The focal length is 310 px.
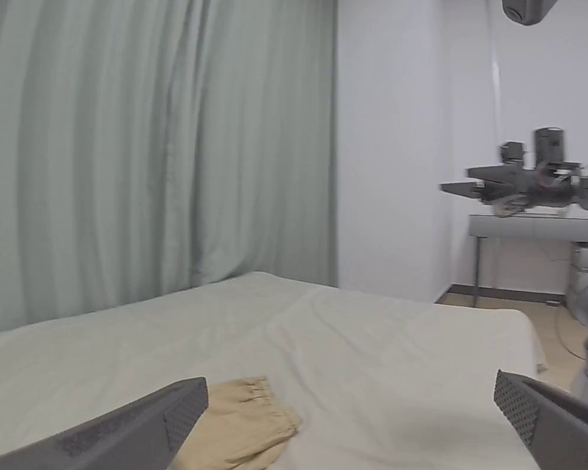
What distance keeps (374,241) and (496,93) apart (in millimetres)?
1713

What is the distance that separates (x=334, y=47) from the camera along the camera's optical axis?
2262 mm

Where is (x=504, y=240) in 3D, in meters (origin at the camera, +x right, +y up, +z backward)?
(1.767, -0.057, -2.218)

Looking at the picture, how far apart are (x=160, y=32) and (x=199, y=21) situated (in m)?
0.223

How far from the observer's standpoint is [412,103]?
1.992 m

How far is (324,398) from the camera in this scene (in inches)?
24.40

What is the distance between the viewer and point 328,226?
7.660 ft

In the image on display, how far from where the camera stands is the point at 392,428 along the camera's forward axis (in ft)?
1.662

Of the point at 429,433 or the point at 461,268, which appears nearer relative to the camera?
the point at 429,433

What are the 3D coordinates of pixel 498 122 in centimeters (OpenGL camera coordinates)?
(172.8, 97.7, -216.2)

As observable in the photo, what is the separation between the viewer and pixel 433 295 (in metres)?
2.138

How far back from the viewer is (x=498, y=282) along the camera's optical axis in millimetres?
2295

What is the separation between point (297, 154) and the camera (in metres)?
2.042

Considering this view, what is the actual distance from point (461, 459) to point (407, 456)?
0.308ft

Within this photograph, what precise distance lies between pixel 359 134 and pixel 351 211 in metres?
0.598

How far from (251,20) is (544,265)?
2870 mm

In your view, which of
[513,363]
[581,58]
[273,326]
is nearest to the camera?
[513,363]

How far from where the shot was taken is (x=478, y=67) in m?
2.193

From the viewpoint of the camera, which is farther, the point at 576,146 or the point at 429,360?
the point at 576,146

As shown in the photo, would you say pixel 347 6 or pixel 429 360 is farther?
pixel 347 6

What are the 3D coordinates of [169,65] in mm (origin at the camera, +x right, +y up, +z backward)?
(-606, 784, -1302)

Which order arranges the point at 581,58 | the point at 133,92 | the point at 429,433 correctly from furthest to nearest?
1. the point at 581,58
2. the point at 133,92
3. the point at 429,433

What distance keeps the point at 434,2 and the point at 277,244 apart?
2.349 meters
